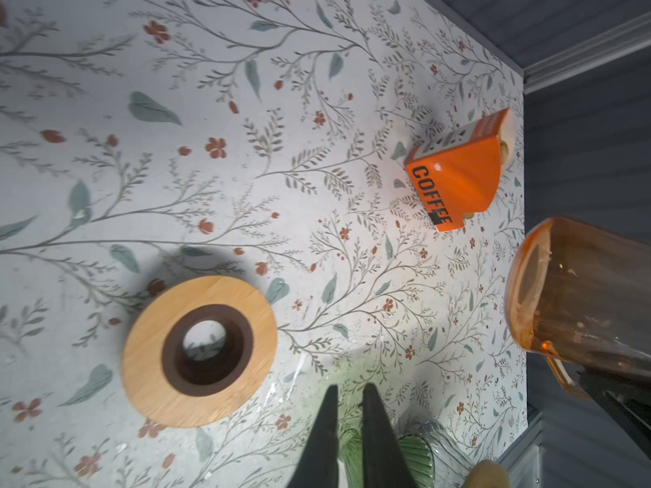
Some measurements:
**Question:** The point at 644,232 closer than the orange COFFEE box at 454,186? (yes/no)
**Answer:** No.

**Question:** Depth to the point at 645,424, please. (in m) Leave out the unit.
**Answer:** 0.168

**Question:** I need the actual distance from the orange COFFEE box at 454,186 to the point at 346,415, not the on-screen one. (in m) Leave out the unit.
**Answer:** 0.277

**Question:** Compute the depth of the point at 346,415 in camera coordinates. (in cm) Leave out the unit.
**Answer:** 30.2

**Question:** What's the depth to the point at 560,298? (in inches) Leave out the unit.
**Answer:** 7.0

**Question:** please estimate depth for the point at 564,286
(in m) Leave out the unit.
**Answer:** 0.175

